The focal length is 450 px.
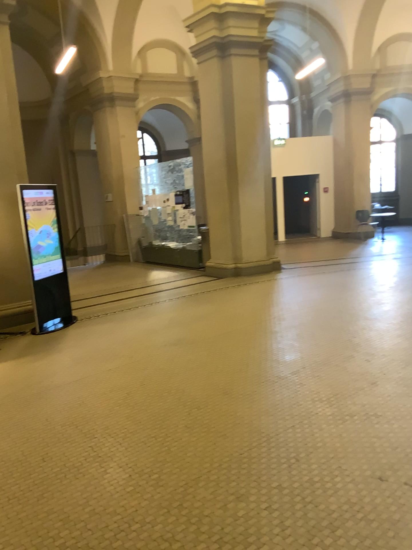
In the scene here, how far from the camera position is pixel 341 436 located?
280cm

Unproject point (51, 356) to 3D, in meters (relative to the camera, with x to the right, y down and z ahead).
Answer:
(-1.58, 0.90, 4.68)

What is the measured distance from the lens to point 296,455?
263 cm

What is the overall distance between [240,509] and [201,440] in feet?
2.23

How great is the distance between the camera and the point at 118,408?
134 inches

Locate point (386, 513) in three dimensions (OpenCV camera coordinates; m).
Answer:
(0.85, 1.15, 2.13)

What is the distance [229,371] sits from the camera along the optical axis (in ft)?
13.0

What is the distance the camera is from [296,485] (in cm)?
237

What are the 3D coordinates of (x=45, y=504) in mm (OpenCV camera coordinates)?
(-832, 1225, 2357)

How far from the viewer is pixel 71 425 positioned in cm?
319

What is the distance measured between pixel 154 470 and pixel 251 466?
21.6 inches

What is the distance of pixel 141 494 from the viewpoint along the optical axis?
2385mm

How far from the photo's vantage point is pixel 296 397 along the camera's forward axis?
3.37 meters

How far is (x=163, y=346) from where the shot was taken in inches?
188

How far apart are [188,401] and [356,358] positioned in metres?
1.58
